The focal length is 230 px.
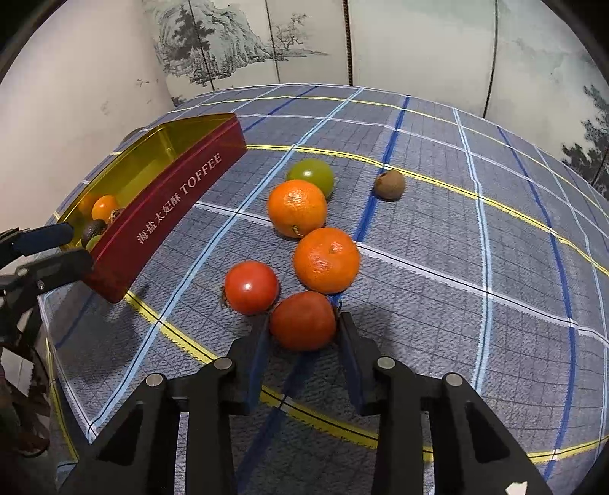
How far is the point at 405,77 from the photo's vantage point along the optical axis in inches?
22.06

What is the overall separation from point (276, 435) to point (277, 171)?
0.732ft

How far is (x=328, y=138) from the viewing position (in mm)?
258

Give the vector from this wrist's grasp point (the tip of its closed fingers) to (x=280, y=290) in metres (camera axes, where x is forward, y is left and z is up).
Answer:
(0.017, 0.015, 0.016)

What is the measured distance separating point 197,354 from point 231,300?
44 millimetres

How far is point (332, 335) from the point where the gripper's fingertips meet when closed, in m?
0.026

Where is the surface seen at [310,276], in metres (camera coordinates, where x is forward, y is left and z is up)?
(0.125, -0.004, -0.010)

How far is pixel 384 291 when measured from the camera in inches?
5.41

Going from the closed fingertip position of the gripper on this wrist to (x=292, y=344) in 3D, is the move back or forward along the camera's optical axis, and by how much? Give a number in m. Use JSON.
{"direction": "back", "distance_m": 0.024}

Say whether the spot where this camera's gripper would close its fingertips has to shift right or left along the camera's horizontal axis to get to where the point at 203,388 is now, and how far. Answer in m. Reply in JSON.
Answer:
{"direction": "left", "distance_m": 0.033}

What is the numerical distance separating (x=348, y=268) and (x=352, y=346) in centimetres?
4.7

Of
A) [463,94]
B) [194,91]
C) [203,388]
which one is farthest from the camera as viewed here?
[194,91]

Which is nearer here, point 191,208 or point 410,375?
point 410,375

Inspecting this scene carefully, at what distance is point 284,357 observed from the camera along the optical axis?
0.121 metres

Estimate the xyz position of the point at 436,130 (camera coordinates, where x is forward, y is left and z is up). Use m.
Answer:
(0.266, -0.197, 0.187)

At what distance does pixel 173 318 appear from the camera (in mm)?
141

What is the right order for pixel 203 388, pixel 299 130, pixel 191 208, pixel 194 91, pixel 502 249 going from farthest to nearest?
pixel 194 91
pixel 299 130
pixel 191 208
pixel 502 249
pixel 203 388

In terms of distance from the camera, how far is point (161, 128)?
0.279m

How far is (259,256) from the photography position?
164 mm

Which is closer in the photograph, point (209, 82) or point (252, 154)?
point (252, 154)

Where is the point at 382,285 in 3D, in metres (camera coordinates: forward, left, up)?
(0.140, -0.050, -0.017)

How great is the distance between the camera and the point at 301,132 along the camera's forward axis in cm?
27.7

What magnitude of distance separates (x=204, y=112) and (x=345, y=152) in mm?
396

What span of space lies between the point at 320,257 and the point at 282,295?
0.124 feet

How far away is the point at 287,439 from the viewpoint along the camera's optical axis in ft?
0.309

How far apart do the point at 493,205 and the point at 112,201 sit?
42.3 centimetres
